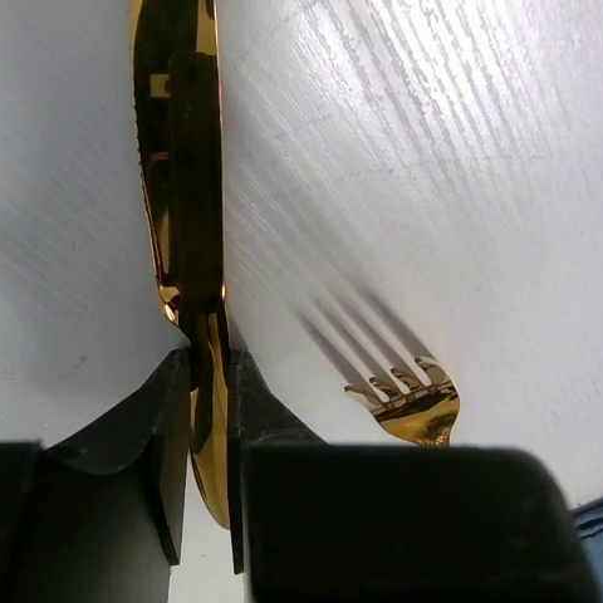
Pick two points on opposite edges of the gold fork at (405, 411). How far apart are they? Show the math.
True size ≈ 2.6 cm
Opposite edges: (378, 423), (456, 391)
Size in pixels = sqrt((456 - 378)^2 + (423 - 391)^2) = 84 px
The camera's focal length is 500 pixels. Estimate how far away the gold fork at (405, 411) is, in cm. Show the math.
Distance from the camera = focal length * true size / size in pixels = 500 * 2.6 / 84 = 15.5 cm
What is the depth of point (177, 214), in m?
0.119
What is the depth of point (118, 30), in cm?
9.9
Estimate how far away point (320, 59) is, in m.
0.101
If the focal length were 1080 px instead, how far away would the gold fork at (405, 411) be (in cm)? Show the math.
Distance from the camera = focal length * true size / size in pixels = 1080 * 2.6 / 84 = 33.4 cm
